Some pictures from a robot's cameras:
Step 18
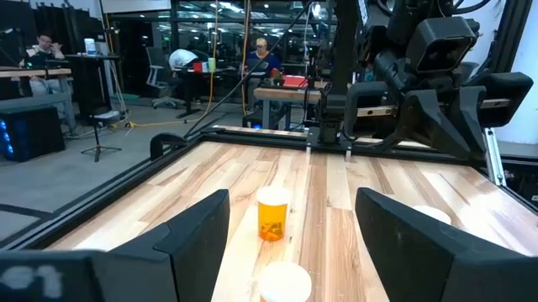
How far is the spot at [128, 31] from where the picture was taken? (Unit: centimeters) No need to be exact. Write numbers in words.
Four hundred fifteen centimetres

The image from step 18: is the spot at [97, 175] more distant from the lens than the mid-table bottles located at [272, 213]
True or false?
True

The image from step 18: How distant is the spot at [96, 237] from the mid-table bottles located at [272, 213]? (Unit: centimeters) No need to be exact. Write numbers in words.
Twenty-five centimetres

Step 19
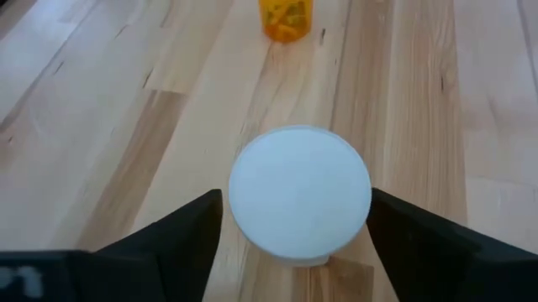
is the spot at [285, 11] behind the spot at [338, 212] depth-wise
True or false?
True

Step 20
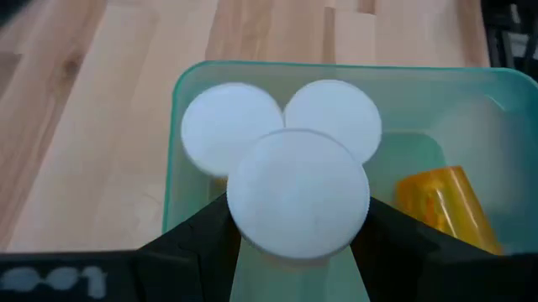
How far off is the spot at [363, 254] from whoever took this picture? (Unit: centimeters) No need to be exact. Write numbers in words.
Nine centimetres

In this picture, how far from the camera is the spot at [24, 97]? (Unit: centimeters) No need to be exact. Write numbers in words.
Twenty centimetres

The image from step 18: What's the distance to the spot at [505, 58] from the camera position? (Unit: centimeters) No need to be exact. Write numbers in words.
Sixty-one centimetres

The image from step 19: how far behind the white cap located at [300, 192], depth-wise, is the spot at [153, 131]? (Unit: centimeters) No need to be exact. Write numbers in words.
Ten centimetres

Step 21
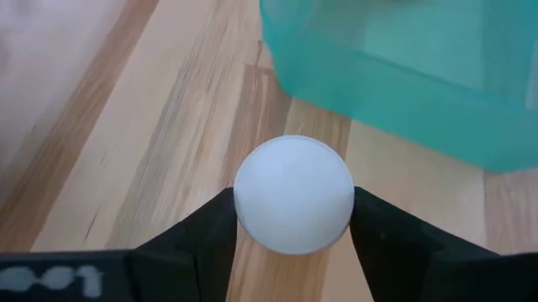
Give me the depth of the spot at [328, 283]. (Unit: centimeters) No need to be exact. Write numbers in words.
Sixteen centimetres

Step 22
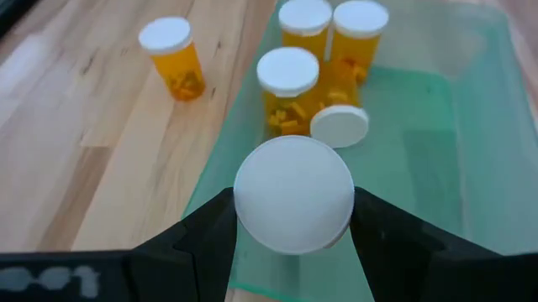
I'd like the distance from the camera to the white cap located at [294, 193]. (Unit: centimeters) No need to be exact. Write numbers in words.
Ten centimetres

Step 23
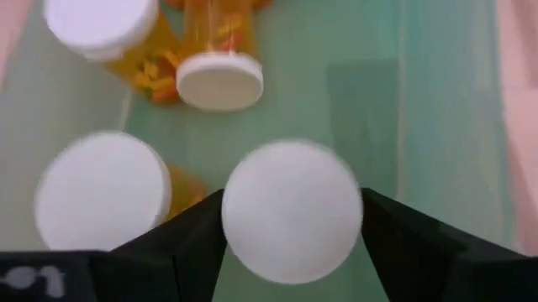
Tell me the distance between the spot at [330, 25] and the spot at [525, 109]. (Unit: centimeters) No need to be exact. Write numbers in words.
Thirteen centimetres

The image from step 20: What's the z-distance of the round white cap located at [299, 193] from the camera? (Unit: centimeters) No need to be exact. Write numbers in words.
Nine centimetres

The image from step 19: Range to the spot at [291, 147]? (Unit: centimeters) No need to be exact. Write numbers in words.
Nine centimetres

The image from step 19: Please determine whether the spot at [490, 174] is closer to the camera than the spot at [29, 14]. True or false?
True

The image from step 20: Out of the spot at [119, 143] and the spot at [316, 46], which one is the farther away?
The spot at [316, 46]

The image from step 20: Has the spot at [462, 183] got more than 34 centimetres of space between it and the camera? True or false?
False

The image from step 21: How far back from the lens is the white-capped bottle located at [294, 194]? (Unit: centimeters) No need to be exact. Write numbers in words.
Ten centimetres

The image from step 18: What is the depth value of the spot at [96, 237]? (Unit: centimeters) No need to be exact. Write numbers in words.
Thirty-seven centimetres

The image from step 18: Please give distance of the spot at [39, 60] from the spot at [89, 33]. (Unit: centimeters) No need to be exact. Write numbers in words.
Sixty-five centimetres

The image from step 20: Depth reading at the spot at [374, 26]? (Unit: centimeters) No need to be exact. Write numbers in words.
Twenty-five centimetres

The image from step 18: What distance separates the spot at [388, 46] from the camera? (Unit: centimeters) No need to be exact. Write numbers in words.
Thirty-eight centimetres

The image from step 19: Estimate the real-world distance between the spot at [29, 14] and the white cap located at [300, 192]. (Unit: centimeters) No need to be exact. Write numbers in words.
Thirty-two centimetres

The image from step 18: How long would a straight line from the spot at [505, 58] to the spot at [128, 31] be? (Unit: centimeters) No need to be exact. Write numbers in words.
Four hundred seventy-six centimetres

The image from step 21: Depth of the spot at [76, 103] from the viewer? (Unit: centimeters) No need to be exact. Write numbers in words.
Twenty centimetres

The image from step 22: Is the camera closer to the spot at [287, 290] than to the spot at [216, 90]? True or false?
True

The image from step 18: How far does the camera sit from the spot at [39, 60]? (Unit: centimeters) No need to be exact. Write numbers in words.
Two hundred ninety-six centimetres

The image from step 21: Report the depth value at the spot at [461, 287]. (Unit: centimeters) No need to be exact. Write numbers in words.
Five centimetres

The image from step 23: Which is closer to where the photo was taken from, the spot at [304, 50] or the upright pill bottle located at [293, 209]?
The upright pill bottle located at [293, 209]

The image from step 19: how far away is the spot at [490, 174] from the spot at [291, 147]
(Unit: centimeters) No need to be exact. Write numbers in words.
Thirteen centimetres

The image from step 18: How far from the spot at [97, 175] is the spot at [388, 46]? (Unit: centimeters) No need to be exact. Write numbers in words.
Two hundred seventy-four centimetres

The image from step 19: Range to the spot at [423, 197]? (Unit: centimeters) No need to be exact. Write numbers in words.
Fifteen centimetres

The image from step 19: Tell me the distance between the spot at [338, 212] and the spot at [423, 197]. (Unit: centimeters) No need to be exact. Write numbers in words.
Nine centimetres

